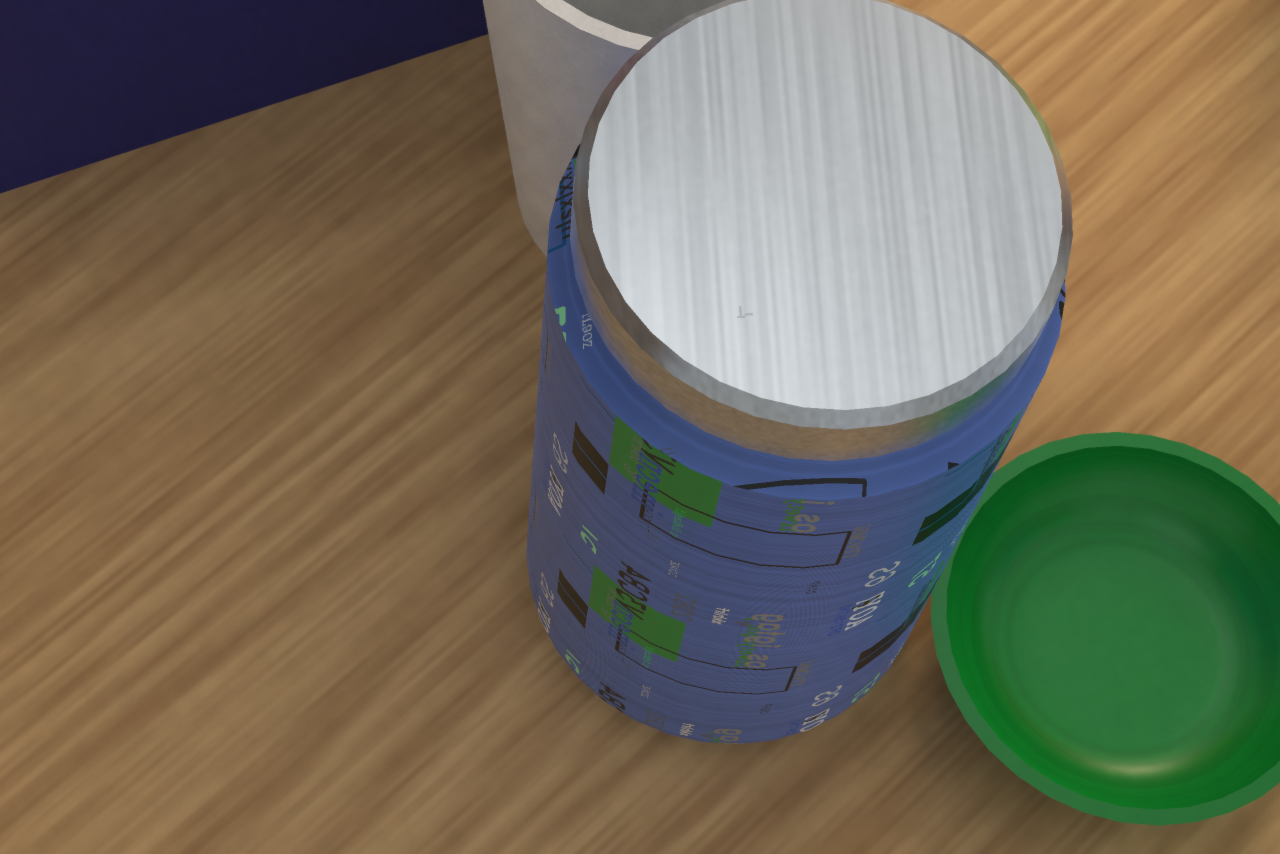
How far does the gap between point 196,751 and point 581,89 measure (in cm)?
14.6

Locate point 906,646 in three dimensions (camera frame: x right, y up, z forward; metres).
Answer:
(0.052, -0.043, 0.471)

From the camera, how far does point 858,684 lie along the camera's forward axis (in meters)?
0.445

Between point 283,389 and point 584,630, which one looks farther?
point 283,389

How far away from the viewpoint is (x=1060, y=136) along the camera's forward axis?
0.522 m

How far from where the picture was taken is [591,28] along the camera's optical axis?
0.393 metres

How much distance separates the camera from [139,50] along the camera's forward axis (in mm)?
474

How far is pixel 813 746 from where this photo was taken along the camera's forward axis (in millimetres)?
461

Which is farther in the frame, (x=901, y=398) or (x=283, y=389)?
(x=283, y=389)

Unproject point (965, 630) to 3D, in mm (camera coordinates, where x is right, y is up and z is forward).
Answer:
(63, -39, 463)

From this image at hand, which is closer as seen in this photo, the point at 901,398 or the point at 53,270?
the point at 901,398

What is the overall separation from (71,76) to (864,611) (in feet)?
0.639

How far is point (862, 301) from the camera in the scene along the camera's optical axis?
1.097ft

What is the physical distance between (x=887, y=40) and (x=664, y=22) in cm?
15.4

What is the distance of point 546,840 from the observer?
450 mm

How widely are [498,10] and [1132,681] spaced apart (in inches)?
7.05

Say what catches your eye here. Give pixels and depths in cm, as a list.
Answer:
- bowl [1120,627]: 47.1 cm

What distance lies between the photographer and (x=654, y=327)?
1.084 ft
